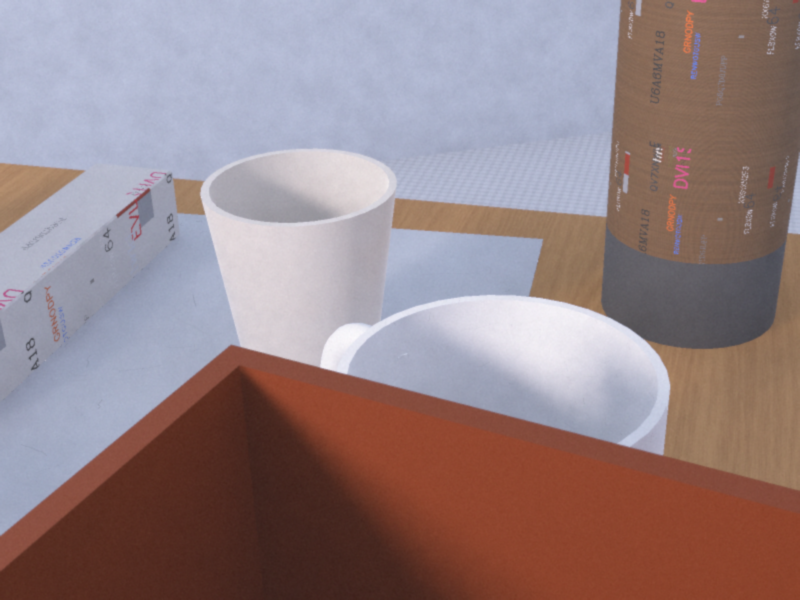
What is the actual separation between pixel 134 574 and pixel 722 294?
310 millimetres

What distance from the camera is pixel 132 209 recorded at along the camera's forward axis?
1.813 feet

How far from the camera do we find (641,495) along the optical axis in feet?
0.748

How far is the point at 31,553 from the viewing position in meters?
0.212

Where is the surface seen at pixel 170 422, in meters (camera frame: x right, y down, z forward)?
(-0.048, 0.025, 0.244)

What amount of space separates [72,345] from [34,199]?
0.561 ft

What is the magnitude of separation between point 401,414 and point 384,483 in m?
0.020

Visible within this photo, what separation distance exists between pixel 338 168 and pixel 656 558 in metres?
0.274

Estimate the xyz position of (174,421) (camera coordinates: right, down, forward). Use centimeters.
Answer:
(-4.7, 2.5, 24.4)

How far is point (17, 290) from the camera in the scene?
47.7 centimetres

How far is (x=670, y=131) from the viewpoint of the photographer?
45.5 centimetres

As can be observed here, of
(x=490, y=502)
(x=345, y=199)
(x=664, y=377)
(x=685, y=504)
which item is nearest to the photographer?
(x=685, y=504)

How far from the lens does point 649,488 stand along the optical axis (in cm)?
22.6

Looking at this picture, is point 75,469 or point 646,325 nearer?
point 75,469

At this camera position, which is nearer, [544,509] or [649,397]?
[544,509]

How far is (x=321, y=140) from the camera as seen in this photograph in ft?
9.768

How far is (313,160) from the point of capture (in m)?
0.477
